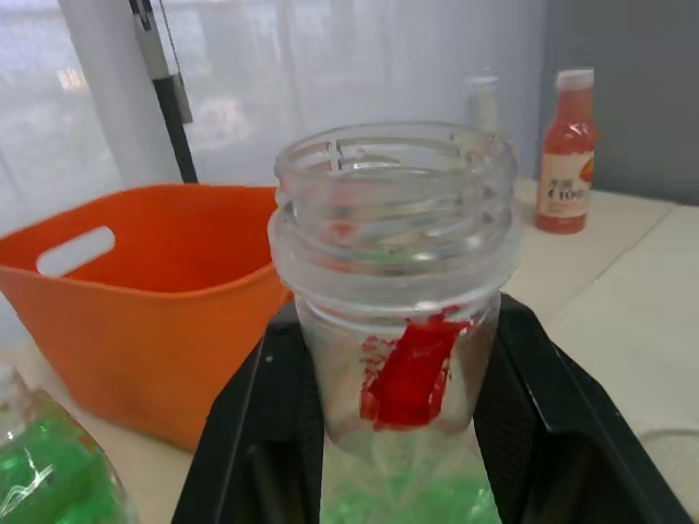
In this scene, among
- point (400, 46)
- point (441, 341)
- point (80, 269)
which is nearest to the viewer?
point (441, 341)

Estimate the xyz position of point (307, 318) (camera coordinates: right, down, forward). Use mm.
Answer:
(-7, 9, 68)

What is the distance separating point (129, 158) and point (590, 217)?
0.660 meters

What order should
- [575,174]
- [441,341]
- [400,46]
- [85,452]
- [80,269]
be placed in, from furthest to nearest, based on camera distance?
[400,46] > [575,174] > [80,269] > [85,452] > [441,341]

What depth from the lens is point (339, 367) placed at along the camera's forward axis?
67 millimetres

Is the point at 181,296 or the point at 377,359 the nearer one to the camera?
the point at 377,359

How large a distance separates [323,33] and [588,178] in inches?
19.49

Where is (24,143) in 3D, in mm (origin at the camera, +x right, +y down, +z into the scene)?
(-410, -145, 541)

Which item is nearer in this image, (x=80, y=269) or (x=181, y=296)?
(x=181, y=296)

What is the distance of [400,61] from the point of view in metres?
0.847

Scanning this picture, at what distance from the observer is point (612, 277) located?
470mm

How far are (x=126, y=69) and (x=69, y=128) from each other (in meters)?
0.109

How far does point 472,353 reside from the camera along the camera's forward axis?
0.218 ft

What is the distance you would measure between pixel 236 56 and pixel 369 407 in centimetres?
72.4

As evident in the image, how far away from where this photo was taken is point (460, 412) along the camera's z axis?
0.072m

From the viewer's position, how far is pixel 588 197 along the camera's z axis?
1.833ft

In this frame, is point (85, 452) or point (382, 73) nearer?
point (85, 452)

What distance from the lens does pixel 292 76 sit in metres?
0.745

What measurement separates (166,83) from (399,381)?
64.6 cm

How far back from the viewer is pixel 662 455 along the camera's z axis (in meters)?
0.273

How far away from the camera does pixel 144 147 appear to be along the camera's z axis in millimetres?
625

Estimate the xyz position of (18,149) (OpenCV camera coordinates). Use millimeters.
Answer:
(-416, -137, 538)

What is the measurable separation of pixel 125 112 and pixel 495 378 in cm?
66.8
